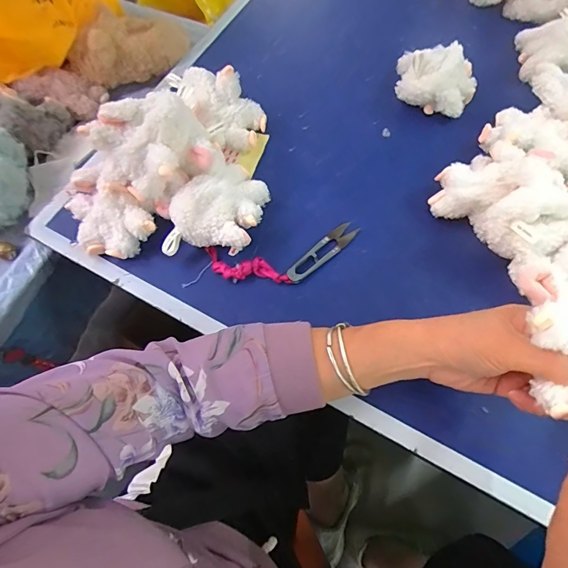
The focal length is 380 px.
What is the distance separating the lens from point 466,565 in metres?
0.492

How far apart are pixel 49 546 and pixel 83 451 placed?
0.054 metres

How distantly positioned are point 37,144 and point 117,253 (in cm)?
21.8

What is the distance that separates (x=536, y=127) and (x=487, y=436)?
1.164 ft

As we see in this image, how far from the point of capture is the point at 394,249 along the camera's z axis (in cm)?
44.5

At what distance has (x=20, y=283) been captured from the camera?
0.463m

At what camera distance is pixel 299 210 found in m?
0.465

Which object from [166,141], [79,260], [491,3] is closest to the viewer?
[166,141]

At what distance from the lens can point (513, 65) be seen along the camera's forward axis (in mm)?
537

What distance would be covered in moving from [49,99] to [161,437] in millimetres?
480

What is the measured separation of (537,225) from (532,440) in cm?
20.4

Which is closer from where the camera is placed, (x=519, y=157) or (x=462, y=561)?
(x=519, y=157)

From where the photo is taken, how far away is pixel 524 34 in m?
0.535

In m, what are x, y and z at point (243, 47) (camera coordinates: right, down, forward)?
(-0.062, -0.369, 0.593)

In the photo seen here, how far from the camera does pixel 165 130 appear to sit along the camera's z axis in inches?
15.42

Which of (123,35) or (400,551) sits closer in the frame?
(123,35)

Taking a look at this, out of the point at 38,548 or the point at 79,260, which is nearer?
the point at 38,548

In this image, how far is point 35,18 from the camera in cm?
44.5

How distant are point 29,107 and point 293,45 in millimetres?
380

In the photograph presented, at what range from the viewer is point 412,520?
2.521ft

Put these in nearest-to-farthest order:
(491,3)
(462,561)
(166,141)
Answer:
(166,141)
(462,561)
(491,3)

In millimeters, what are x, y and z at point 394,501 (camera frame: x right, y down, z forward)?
(237, 467, 816)

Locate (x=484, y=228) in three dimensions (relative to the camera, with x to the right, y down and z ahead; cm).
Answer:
(20.6, -5.7, 39.1)
